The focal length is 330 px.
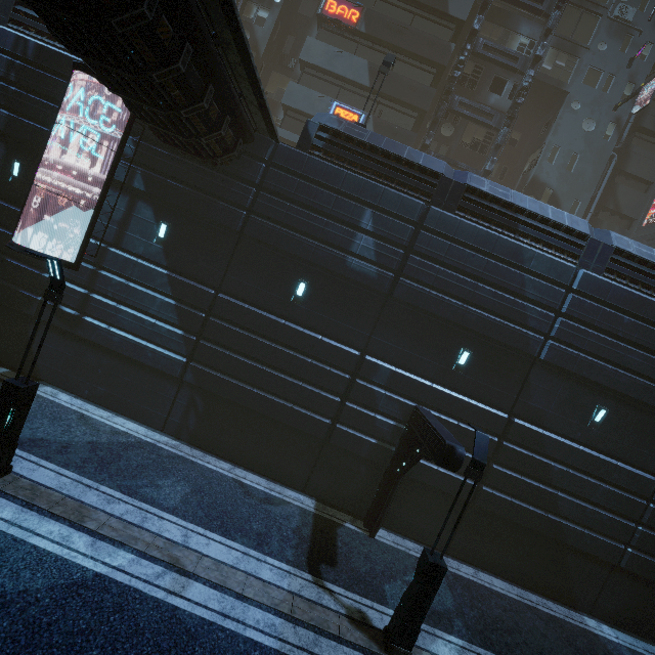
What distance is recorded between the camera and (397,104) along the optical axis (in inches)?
845

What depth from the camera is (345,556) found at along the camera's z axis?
1035 cm

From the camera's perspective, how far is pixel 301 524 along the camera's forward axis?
11.0 m

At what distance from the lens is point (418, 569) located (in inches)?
312

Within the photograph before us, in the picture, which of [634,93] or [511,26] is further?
[511,26]

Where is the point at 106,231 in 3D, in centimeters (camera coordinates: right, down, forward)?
(-843, -366, 1252)

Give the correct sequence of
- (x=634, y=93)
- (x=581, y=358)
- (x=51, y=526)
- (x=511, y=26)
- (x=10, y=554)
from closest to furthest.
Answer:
(x=10, y=554) < (x=51, y=526) < (x=581, y=358) < (x=634, y=93) < (x=511, y=26)

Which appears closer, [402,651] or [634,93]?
[402,651]

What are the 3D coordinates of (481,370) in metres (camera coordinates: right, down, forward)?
(5.81, 1.64, 12.36)

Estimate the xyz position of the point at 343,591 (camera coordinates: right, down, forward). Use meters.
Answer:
(0.44, 7.25, 9.01)

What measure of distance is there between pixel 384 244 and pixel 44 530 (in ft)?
40.3

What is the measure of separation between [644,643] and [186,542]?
1732 cm

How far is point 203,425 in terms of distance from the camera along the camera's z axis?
502 inches

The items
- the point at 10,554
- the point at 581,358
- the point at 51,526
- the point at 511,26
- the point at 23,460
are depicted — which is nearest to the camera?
the point at 10,554

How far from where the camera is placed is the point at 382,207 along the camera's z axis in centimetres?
1198

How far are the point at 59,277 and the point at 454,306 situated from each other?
38.7 feet

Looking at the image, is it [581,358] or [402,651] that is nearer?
[402,651]

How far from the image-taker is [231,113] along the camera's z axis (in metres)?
10.1

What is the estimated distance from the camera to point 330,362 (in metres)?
12.3

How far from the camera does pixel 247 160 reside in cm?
1205

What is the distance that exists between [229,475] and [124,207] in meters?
10.8

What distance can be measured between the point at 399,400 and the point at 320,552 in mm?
5539

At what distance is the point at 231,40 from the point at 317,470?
1353 centimetres
